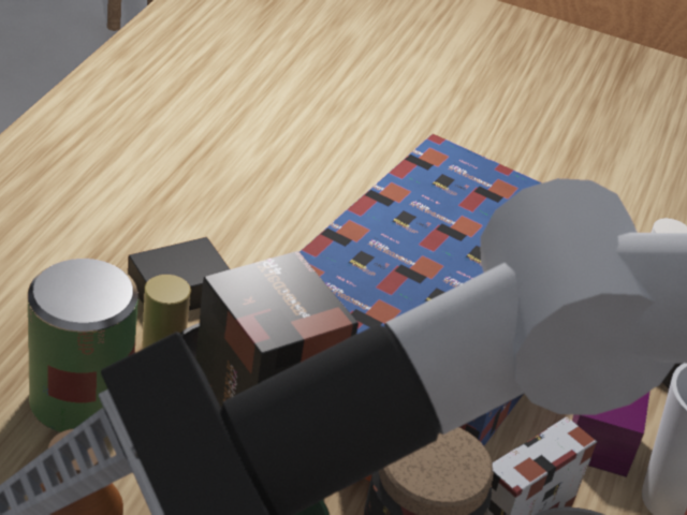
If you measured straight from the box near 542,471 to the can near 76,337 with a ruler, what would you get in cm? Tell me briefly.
Roughly 32.4 cm.

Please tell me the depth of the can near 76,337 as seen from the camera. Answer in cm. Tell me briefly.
89.1 cm or so.

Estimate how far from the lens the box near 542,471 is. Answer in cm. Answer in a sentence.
It's about 89.6 cm away.

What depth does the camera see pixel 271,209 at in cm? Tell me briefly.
119.2 cm from the camera.

